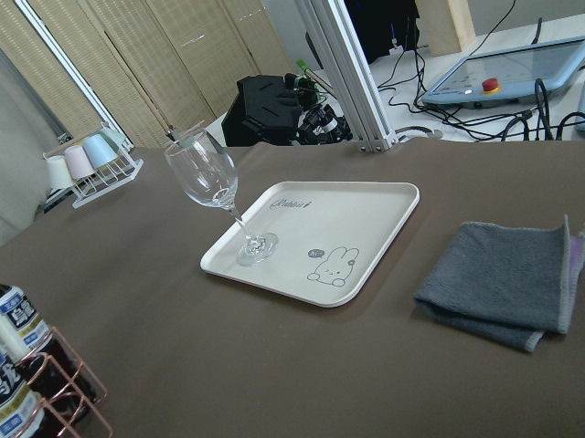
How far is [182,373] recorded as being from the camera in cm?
50.7

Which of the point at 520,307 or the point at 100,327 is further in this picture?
the point at 100,327

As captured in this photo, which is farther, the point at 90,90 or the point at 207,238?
the point at 90,90

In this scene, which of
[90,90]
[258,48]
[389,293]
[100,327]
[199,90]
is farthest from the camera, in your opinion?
[258,48]

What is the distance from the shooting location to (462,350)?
36.6cm

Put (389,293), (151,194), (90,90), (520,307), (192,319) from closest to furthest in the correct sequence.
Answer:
1. (520,307)
2. (389,293)
3. (192,319)
4. (151,194)
5. (90,90)

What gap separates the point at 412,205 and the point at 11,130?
1.948 meters

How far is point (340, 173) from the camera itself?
2.339 feet

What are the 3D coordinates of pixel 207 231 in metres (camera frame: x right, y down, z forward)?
(-0.160, 0.025, 0.779)

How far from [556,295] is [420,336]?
0.120 metres

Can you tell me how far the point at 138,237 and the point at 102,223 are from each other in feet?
0.808

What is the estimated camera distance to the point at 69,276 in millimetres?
913

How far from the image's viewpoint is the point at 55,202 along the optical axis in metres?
1.980

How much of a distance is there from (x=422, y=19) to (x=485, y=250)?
0.977 m

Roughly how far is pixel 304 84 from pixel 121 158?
2.213 feet

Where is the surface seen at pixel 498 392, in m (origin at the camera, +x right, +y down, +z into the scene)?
(0.158, 0.135, 0.325)

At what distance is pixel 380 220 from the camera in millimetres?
561

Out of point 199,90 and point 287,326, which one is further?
point 199,90

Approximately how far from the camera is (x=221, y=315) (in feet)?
1.840

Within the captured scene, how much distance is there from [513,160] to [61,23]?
192.1cm

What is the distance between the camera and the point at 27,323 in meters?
0.479

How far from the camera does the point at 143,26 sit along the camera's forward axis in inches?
82.63

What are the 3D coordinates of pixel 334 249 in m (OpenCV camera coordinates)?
(0.053, 0.042, 0.558)
